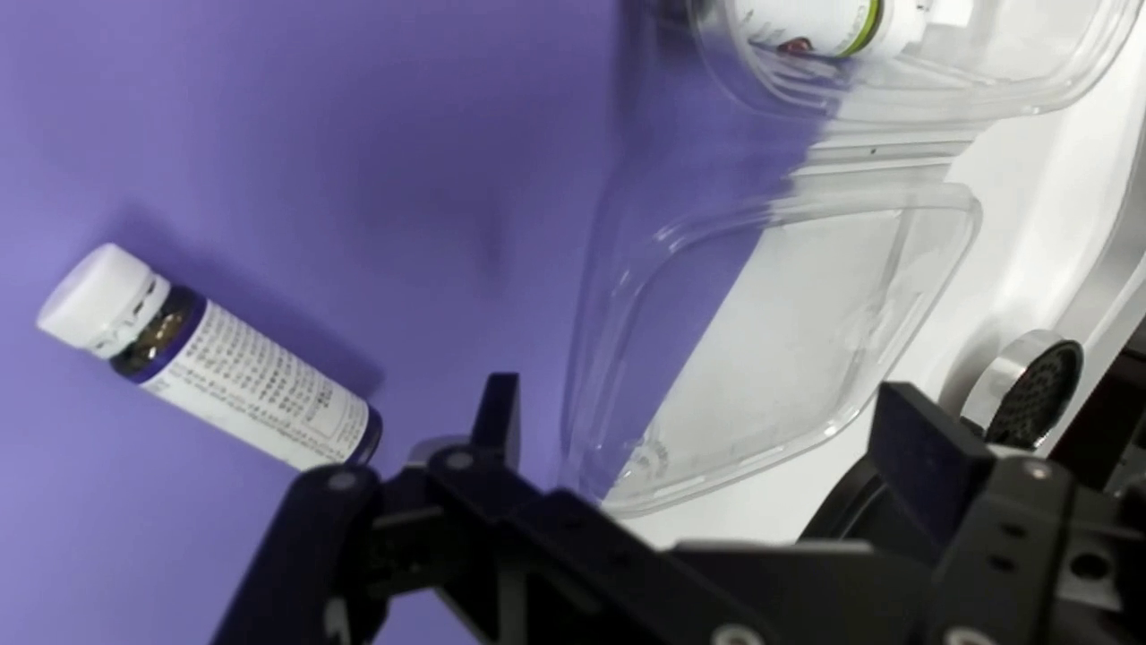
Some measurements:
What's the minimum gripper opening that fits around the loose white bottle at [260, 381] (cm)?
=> Approx. 2.4cm
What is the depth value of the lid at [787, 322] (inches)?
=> Approx. 11.4in
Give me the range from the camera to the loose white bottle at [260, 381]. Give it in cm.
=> Approx. 15.5cm
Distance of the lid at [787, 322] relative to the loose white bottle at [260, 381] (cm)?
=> Approx. 21.5cm
